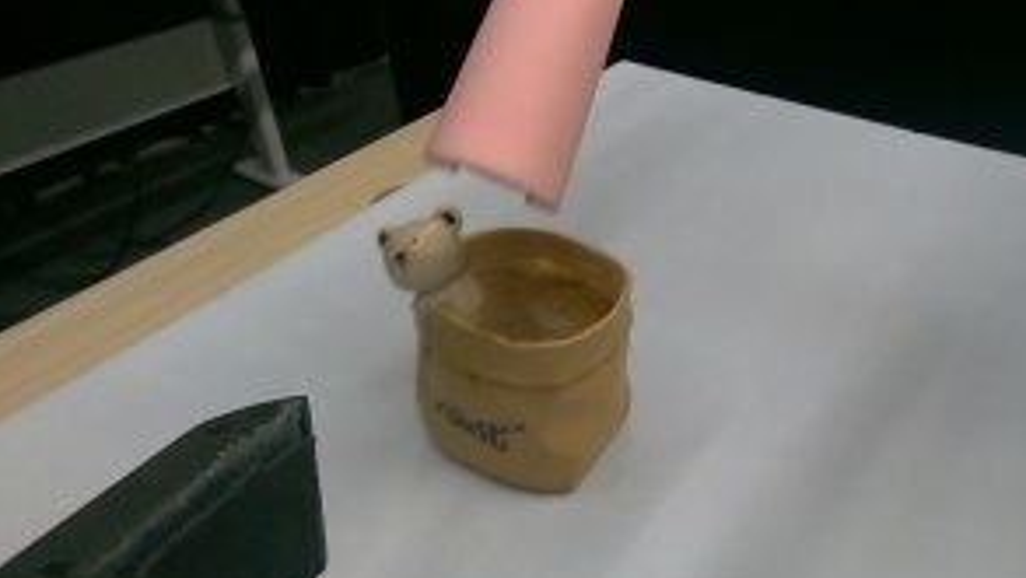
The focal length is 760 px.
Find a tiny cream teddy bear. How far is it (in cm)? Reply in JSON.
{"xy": [425, 253], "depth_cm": 24.9}
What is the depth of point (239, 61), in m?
1.648
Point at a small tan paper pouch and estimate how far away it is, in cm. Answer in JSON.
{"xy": [523, 366], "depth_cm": 25.3}
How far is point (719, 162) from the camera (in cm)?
50.8
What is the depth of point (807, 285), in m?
0.409
